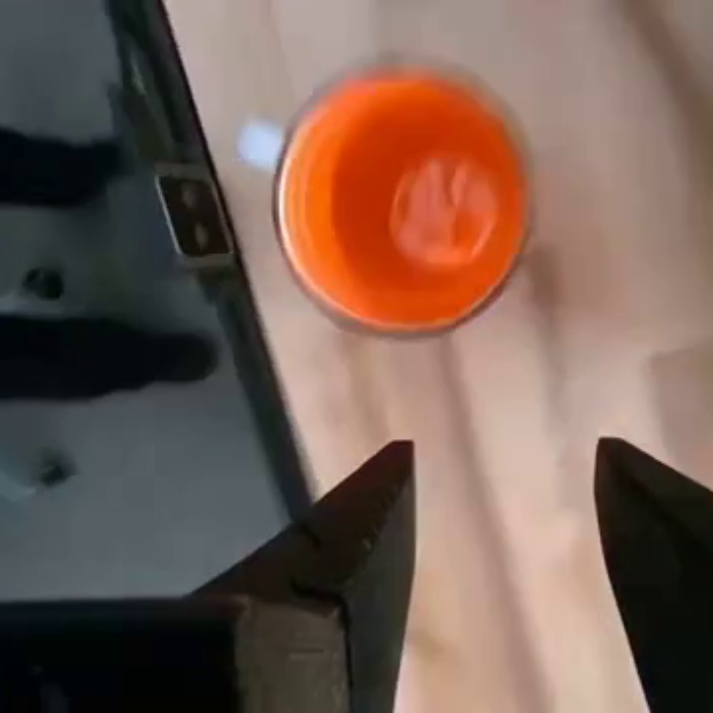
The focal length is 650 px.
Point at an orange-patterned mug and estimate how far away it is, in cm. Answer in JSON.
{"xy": [397, 161], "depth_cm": 21.6}
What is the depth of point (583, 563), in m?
0.338
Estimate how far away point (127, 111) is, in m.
0.281
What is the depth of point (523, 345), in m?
0.316
